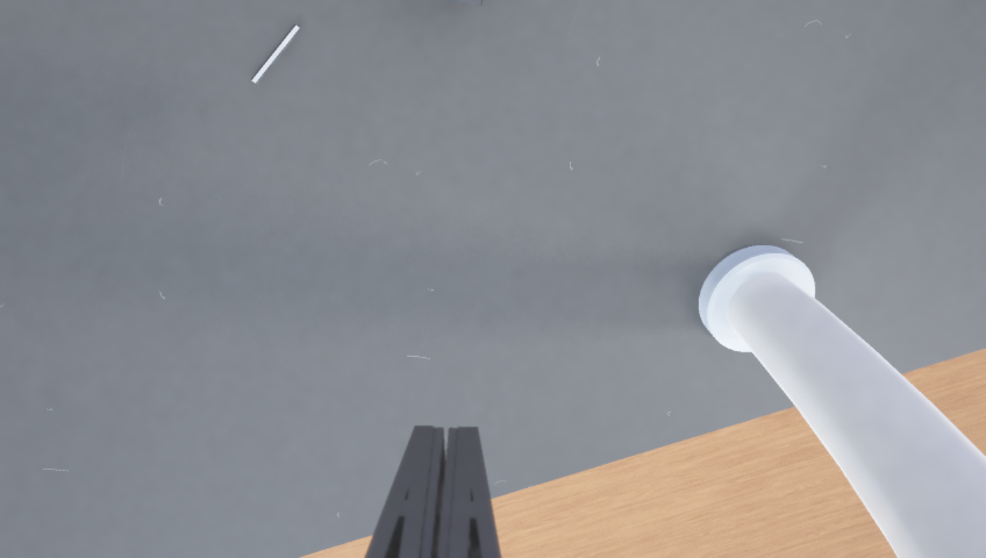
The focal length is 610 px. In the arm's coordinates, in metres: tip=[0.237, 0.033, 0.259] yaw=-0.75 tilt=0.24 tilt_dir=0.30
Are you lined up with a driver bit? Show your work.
Driver bit: at (276, 54)
Going straight down, the gripper lands at: (427, 139)
Offset right in the image ~ -0.094 m
Offset up in the image ~ 0.056 m
Image right, in the arm's axes = (cos(yaw), sin(yaw)) = (cos(-0.75), sin(-0.75)) = (0.732, -0.682)
Image up, in the arm's axes = (-sin(yaw), cos(yaw)) = (0.682, 0.732)
Move = offset right * image right + offset up * image up = -0.094 * (0.732, -0.682) + 0.056 * (0.682, 0.732) = (-0.031, 0.105) m
Goal = tip + move = (0.237, 0.033) + (-0.031, 0.105) = (0.206, 0.138) m
Distance to move = sqrt((-0.031)**2 + 0.105**2) = 0.109 m
Lined up (within 0.02 m)? 0.109 >= 0.02, so no
